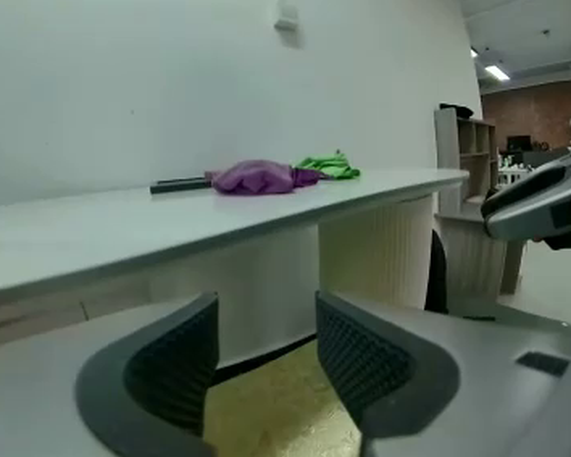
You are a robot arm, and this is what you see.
range to the spot at 57,150:
46.3 cm
Euclidean the spot at 460,210–the spot at 479,238:
18.3 cm
camera range to the spot at 263,183:
35.1 cm
the spot at 479,238 depth value:
116.0 cm
